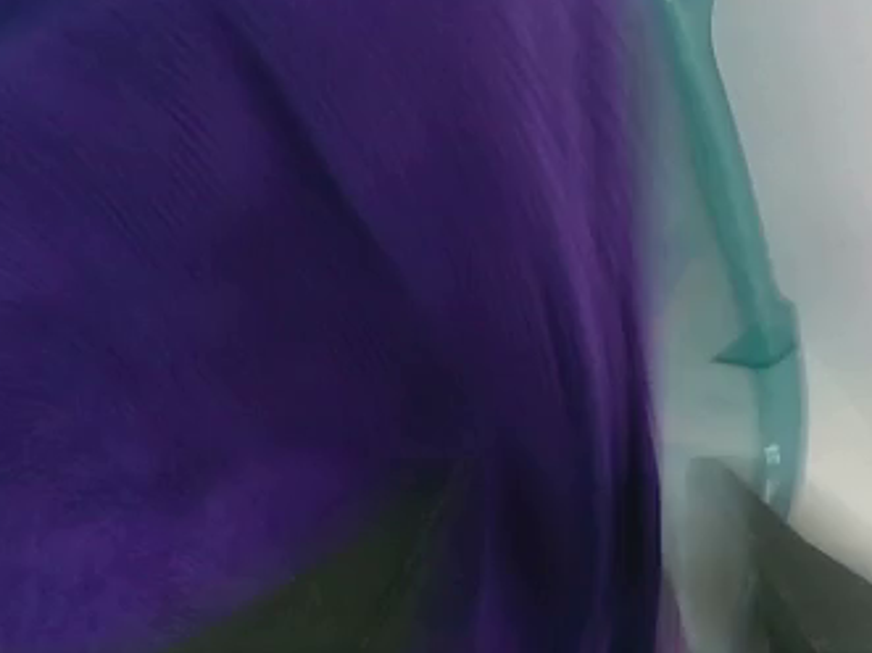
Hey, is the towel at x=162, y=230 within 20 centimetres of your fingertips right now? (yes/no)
yes

